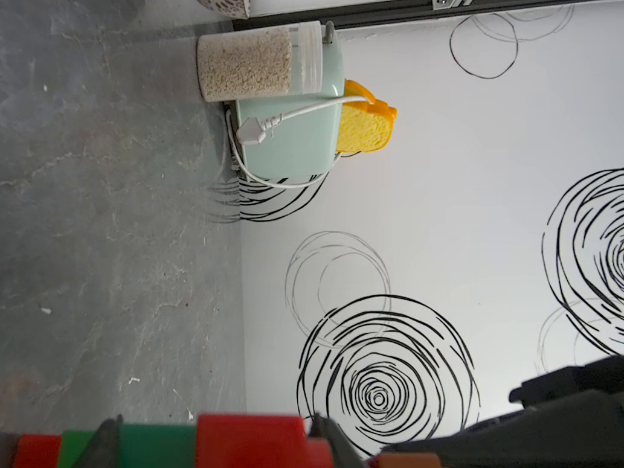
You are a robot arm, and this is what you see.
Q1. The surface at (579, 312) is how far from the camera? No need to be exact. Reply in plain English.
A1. Its depth is about 819 mm.

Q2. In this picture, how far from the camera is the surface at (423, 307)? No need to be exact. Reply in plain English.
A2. About 798 mm from the camera.

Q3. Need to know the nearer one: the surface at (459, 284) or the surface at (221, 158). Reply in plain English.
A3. That's the surface at (221, 158).

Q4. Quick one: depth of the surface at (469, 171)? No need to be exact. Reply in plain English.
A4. Depth: 813 mm.

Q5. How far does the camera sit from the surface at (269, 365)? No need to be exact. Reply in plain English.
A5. Around 774 mm.

